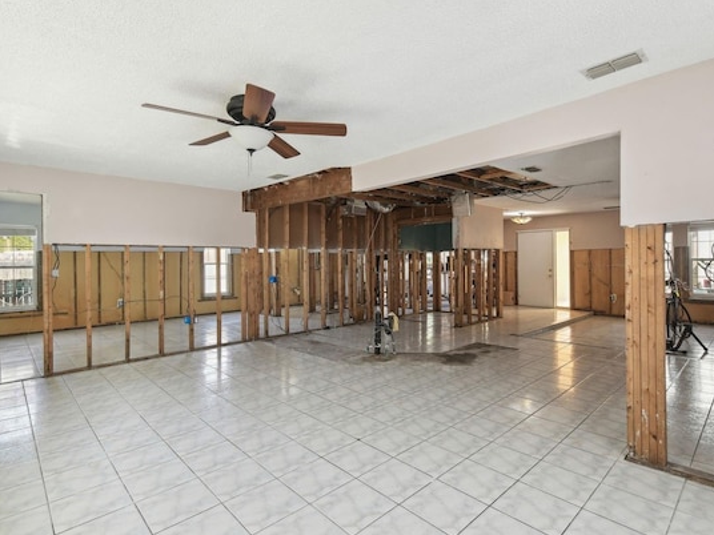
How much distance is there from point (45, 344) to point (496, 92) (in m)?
6.45

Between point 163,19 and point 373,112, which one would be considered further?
point 373,112

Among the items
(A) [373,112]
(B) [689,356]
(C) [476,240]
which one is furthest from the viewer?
(C) [476,240]

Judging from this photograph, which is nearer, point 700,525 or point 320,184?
point 700,525

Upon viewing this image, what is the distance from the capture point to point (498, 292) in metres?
10.1

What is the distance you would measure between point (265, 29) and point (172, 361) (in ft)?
17.6

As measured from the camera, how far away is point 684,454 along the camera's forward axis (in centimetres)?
301

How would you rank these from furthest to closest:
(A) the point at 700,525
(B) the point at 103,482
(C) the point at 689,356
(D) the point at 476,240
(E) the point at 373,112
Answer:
(D) the point at 476,240, (C) the point at 689,356, (E) the point at 373,112, (B) the point at 103,482, (A) the point at 700,525

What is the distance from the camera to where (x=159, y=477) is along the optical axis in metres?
2.81

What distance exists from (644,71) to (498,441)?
3110mm

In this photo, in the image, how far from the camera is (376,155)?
5.18m

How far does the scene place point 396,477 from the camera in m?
2.74

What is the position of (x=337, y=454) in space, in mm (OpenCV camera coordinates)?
(-152, 1493, 3074)

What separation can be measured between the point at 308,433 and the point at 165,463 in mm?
1142

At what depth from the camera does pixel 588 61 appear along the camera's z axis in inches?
107

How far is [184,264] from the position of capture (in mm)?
10780

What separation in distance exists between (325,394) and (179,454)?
5.62 ft

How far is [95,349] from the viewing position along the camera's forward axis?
7032mm

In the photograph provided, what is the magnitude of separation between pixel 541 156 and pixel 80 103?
5.03m

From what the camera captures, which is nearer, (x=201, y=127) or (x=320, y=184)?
(x=201, y=127)

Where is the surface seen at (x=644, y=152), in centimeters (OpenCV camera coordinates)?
(221, -89, 294)

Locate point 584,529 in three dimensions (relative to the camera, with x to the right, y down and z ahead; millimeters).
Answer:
(1303, 1501, 2194)

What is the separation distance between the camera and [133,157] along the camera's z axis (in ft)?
16.8
